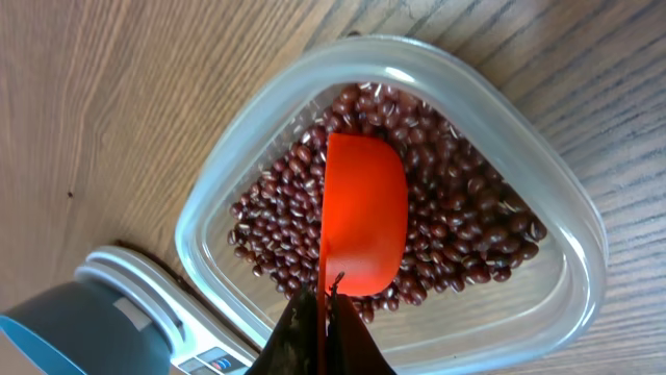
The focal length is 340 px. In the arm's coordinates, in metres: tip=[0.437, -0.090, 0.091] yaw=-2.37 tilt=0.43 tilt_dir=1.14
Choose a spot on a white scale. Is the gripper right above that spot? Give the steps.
White scale: pixel (211, 352)
Spot straight below the gripper: (352, 266)
Error right in the image ≈ -0.172 m
Error up in the image ≈ -0.263 m
Image right, in the arm's axes = (cos(yaw), sin(yaw)) = (cos(-2.37), sin(-2.37)) = (-0.717, -0.697)
Image up, in the arm's axes = (-sin(yaw), cos(yaw)) = (0.697, -0.717)
Move = error right × image right + error up × image up = -0.172 × (-0.717, -0.697) + (-0.263) × (0.697, -0.717) = (-0.060, 0.308) m
Target = tip + move = (0.437, -0.090) + (-0.060, 0.308) = (0.377, 0.218) m
Length of the move = √((-0.060)² + 0.308²) = 0.314 m
Lined up (within 0.02 m)? 0.314 ≥ 0.02, so no
